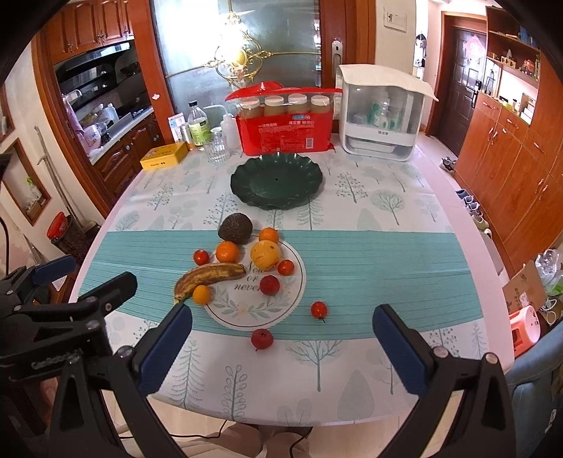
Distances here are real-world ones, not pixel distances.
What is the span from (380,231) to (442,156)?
8.778 feet

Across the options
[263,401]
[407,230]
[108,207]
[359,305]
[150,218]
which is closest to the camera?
[263,401]

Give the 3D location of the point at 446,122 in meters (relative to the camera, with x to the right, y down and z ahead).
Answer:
(2.342, -1.702, 2.028)

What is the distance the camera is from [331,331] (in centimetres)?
32.3

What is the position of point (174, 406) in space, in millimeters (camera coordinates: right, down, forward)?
(-187, 284, 255)

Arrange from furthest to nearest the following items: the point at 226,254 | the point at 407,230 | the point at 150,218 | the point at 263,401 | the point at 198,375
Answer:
the point at 150,218 → the point at 407,230 → the point at 226,254 → the point at 198,375 → the point at 263,401

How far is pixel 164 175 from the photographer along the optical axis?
0.655 metres

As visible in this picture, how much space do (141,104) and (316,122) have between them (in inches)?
80.29

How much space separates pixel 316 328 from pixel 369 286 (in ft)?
0.414

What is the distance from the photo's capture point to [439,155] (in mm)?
2043

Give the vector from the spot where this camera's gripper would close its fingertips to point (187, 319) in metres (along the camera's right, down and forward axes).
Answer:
(-0.053, 0.005, -0.026)

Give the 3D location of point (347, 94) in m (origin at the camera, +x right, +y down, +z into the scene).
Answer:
(0.185, -0.417, 0.483)

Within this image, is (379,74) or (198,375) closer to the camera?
(198,375)

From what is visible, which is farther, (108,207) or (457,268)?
(108,207)

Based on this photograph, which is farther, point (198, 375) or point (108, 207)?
point (108, 207)

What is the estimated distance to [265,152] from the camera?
64.5cm

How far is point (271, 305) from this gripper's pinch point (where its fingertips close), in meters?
0.242

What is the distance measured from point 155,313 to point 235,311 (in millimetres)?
170

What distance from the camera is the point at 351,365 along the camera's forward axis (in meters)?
0.284

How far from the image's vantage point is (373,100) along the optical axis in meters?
0.488

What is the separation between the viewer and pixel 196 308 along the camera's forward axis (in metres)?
0.360

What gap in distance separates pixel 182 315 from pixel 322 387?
274mm

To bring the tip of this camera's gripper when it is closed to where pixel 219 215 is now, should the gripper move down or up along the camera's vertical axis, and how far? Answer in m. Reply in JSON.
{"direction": "up", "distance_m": 0.101}

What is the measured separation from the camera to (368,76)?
426 mm

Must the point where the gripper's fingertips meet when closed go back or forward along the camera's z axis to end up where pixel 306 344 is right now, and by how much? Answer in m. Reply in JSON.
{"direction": "forward", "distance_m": 0.185}

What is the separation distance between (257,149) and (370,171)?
0.358 meters

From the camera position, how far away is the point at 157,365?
0.229 ft
